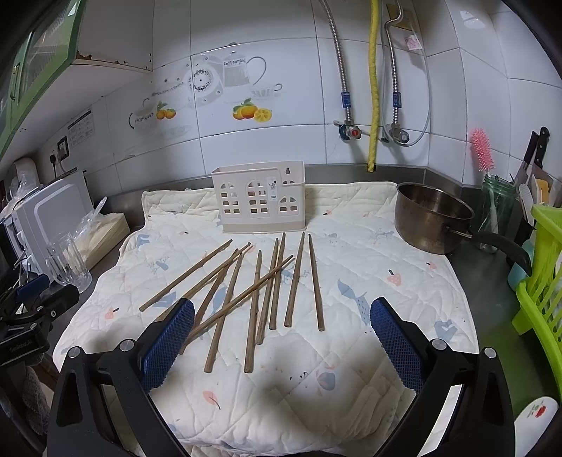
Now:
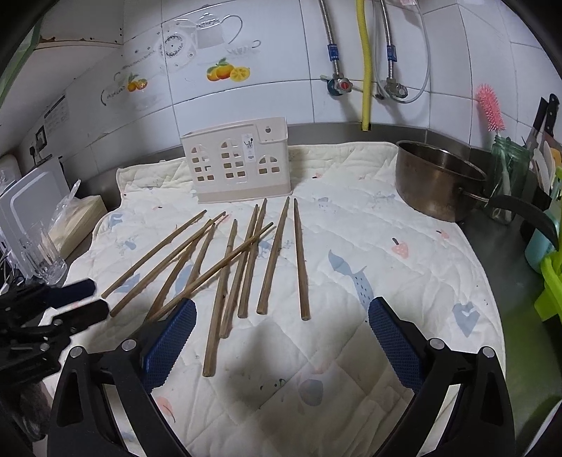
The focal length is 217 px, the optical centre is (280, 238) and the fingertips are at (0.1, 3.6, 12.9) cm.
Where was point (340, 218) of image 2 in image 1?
[346, 252]
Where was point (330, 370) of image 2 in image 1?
[340, 366]
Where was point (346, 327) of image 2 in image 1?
[351, 336]
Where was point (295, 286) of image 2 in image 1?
[312, 306]
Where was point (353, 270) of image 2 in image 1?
[357, 294]
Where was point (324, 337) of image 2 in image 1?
[335, 343]
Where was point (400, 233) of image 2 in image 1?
[395, 265]
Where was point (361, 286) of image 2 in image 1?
[362, 307]
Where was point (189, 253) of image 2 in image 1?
[222, 277]
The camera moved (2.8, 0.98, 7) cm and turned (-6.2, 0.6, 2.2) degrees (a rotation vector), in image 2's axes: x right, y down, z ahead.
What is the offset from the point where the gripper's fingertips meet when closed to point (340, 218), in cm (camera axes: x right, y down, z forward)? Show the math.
Same point in image 1: (346, 252)
Lens distortion: small
Corrected for the turn = (346, 252) rotated by (6.2, -0.6, -2.2) degrees = (344, 226)
Disparity in y = 226 − 218 = 8 px, too small to triangulate
Depth ≈ 31.7 cm
Right of the camera ≈ 9.0 cm
Down from the camera ≈ -3.1 cm
From the fingertips = (right, down, depth) − fingertips = (9.0, -3.1, 31.7) − (0.1, 3.6, 12.9) = (8.9, -6.7, 18.8) cm
Between the fingers? no
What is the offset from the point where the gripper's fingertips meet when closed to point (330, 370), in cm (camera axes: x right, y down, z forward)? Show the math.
Same point in image 1: (340, 366)
Lens distortion: too large to triangulate
Depth ≈ 14.6 cm
Right of the camera ≈ 4.0 cm
Down from the camera ≈ 10.4 cm
From the fingertips = (right, down, depth) − fingertips = (4.0, 10.4, 14.6) − (0.1, 3.6, 12.9) = (3.9, 6.8, 1.7) cm
Between the fingers? no
